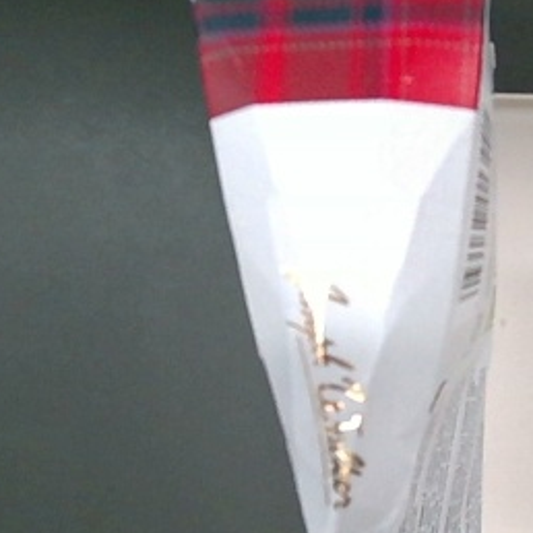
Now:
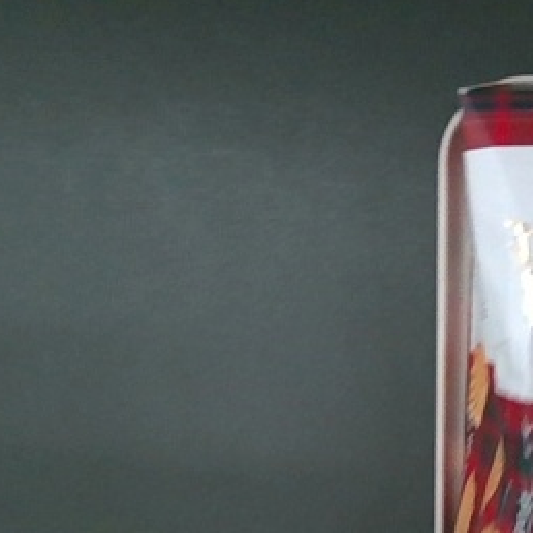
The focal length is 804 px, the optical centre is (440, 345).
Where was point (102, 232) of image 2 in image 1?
[125, 199]
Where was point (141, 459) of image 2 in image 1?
[152, 376]
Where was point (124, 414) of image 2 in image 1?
[140, 340]
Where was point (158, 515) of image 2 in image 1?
[165, 419]
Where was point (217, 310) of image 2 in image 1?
[216, 260]
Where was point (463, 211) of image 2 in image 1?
hidden
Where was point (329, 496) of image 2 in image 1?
hidden
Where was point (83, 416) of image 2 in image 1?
[106, 342]
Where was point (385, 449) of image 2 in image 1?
hidden
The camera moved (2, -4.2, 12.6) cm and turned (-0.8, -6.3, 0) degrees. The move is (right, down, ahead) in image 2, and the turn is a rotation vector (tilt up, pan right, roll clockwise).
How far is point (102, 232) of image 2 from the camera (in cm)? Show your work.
Same point in image 1: (125, 199)
Lens distortion: small
With the camera's turn undone = (125, 199) rotated by (0.8, 6.3, 0) degrees = (222, 193)
Disparity in x = 222 - 102 = 120 px
Pixels from centre = 222 - 440 = -218 px
Depth = (focal length × move right - pixels from centre × move ahead) / disparity = (804 × 2 - (-218) × 12.6) / 120 = (1608 - (-2746.8)) / 120 = 4354.8 / 120 = 36.3 cm
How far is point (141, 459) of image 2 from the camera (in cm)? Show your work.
Same point in image 1: (152, 376)
Lens distortion: small
With the camera's turn undone = (152, 376) rotated by (0.8, 6.3, 0) degrees = (248, 364)
Disparity in x = 248 - 141 = 107 px
Pixels from centre = 248 - 440 = -192 px
Depth = (focal length × move right - pixels from centre × move ahead) / disparity = (804 × 2 - (-192) × 12.6) / 107 = (1608 - (-2419.2)) / 107 = 4027.2 / 107 = 37.6 cm
